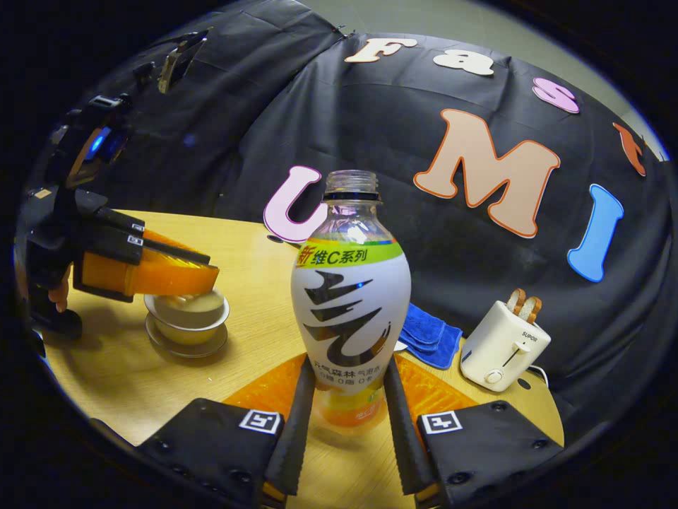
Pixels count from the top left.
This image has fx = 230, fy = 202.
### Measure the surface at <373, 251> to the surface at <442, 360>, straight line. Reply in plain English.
Around 40.6 centimeters.

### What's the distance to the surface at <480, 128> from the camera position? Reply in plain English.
Somewhere near 47.1 centimeters.

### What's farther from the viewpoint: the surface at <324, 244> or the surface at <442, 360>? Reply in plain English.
The surface at <442, 360>, by depth.

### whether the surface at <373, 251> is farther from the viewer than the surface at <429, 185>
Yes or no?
No.

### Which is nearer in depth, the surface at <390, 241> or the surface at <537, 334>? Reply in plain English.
The closer one is the surface at <390, 241>.

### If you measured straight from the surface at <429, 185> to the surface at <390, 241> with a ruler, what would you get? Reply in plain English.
Best guess: 58.9 centimeters.

